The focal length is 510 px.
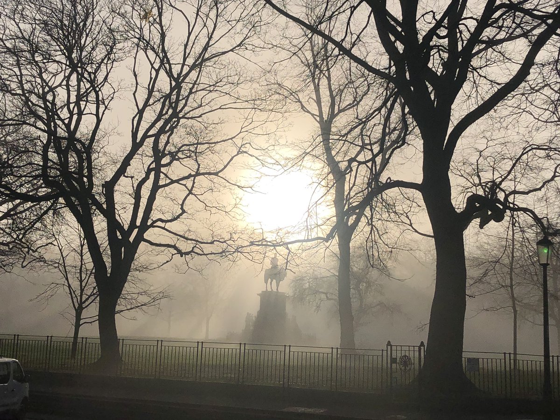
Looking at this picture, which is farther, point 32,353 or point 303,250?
point 32,353

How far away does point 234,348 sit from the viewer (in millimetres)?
19047

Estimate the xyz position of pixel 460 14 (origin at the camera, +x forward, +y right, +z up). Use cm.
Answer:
(1573, 551, 597)

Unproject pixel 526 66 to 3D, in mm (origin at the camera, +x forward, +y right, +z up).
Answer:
(14570, 6970, 4063)

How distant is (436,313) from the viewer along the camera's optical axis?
14703 mm

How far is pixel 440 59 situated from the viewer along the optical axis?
47.8 feet

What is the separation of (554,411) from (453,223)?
18.7 ft

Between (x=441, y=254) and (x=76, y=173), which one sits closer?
(x=441, y=254)

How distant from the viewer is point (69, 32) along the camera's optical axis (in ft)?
65.5

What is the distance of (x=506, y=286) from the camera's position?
24203 millimetres

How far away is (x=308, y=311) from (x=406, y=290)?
507 inches

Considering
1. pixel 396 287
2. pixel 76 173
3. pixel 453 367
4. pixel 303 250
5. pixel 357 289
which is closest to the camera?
pixel 453 367

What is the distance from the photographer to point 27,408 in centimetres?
1412

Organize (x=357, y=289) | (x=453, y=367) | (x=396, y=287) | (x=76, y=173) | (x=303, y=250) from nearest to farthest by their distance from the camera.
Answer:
(x=453, y=367) → (x=303, y=250) → (x=76, y=173) → (x=357, y=289) → (x=396, y=287)

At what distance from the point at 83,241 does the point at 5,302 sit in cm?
4591

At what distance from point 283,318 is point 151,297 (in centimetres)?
912

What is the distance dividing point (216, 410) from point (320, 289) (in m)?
43.9

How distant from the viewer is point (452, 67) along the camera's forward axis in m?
13.6

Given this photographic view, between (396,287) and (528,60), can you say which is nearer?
(528,60)

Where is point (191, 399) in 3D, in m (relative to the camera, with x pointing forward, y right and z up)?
(15.43, -2.65, -5.69)

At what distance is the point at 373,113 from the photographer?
46.0 feet

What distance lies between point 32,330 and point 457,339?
210ft

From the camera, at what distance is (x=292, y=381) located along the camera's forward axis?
57.5 feet
